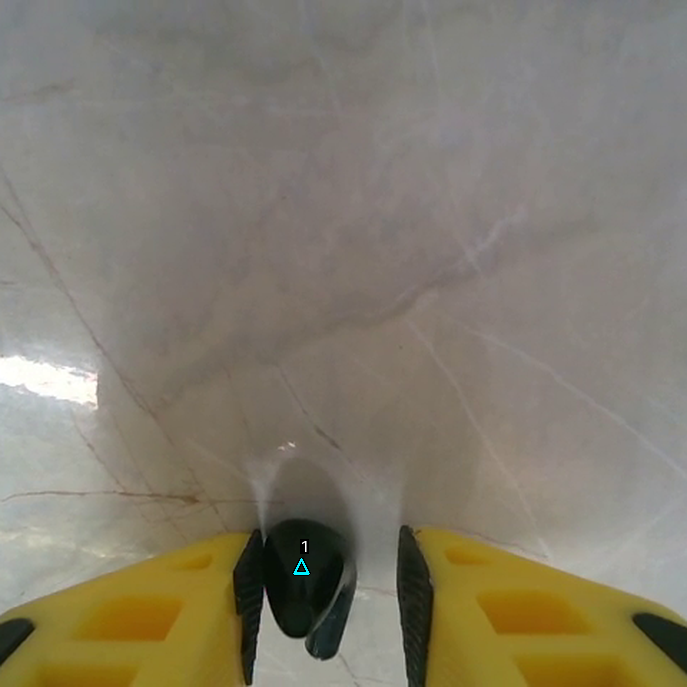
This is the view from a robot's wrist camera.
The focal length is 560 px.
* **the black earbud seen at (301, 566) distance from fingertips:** 0.4 inches
